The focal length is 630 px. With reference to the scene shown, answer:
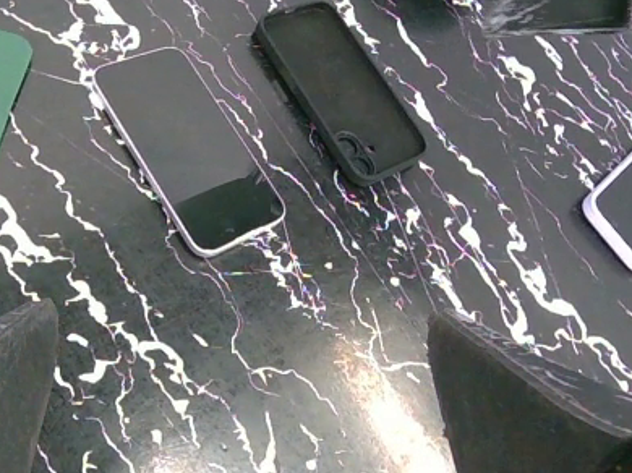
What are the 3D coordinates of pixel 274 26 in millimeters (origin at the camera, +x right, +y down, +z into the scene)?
(-32, -160, 481)

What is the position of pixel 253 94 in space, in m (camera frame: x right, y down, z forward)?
(-0.045, -0.101, 0.451)

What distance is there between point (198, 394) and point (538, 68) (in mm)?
432

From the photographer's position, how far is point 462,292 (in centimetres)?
45.6

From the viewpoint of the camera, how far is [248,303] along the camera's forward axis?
15.18 inches

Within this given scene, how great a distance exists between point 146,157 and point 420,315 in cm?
20.8

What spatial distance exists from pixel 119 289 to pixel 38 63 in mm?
160

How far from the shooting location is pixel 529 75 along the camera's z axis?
1.912ft

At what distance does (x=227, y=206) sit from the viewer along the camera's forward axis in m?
0.396

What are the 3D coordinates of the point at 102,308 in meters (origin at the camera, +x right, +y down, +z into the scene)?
(-0.121, 0.041, 0.347)

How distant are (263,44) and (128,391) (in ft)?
0.880

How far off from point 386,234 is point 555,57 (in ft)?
0.940

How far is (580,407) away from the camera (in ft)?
0.296

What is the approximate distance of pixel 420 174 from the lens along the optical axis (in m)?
0.484

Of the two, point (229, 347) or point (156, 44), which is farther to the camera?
point (156, 44)

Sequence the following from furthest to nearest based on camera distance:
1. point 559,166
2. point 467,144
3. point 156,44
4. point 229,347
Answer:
point 559,166 > point 467,144 > point 156,44 > point 229,347

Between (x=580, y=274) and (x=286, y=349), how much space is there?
0.258 meters

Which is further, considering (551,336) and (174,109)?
(551,336)

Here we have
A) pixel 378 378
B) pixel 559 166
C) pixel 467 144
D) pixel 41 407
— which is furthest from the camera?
pixel 559 166

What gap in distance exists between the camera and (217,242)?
38.4 cm

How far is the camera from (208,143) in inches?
16.09

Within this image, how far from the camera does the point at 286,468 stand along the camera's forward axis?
0.355 m

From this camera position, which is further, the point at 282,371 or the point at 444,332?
the point at 282,371
